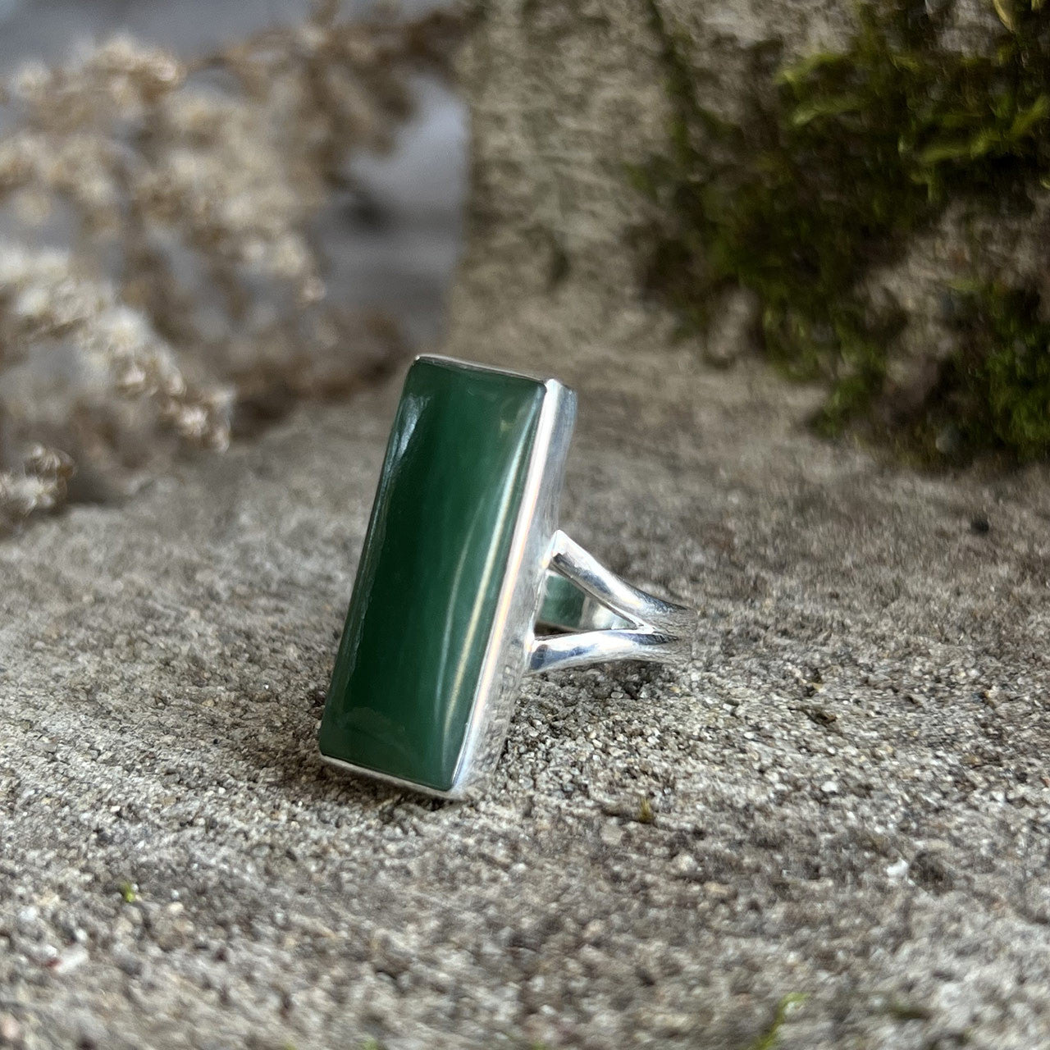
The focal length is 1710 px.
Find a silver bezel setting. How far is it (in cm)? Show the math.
Location: (510, 596)
Endpoints: (457, 798), (561, 385)
Apparent size = √((561 - 457)² + (798 - 385)²) = 426 px
Real size ≈ 2.6 cm
Depth = focal length × real size / apparent size = 1710 × 2.6 / 426 = 10.4 cm
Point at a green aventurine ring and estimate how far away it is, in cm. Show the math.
Location: (473, 584)
Endpoints: (426, 792), (521, 376)
Apparent size = √((521 - 426)² + (792 - 376)²) = 427 px
Real size ≈ 2.6 cm
Depth = focal length × real size / apparent size = 1710 × 2.6 / 427 = 10.4 cm
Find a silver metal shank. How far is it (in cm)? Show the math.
Location: (628, 626)
Endpoints: (548, 588), (691, 643)
Apparent size = √((691 - 548)² + (643 - 588)²) = 153 px
Real size ≈ 1.0 cm
Depth = focal length × real size / apparent size = 1710 × 1.0 / 153 = 11.2 cm
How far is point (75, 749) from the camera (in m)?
0.110
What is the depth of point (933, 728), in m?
0.109
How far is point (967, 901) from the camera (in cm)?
9.5
